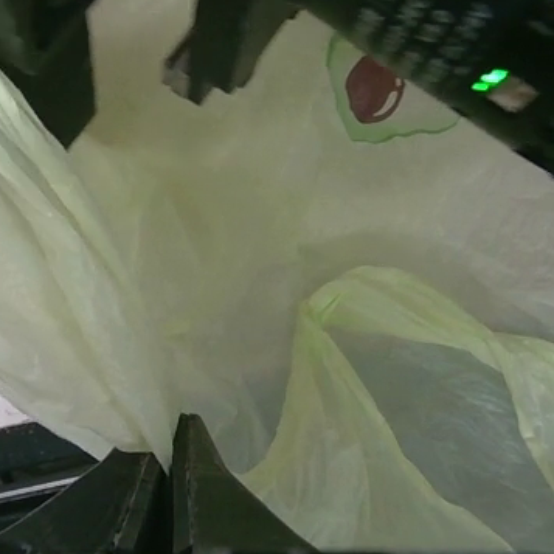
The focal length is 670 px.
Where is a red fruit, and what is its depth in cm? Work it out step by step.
Location: (376, 90)
Endpoints: (346, 77), (395, 109)
Size in pixels = sqrt((395 - 346)^2 + (109 - 77)^2) = 59 px
True size: about 2.0 cm
Depth = focal length * true size / size in pixels = 670 * 2.0 / 59 = 22.7 cm
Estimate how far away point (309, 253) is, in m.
0.245
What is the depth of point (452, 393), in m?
0.264
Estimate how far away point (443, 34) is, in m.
0.099
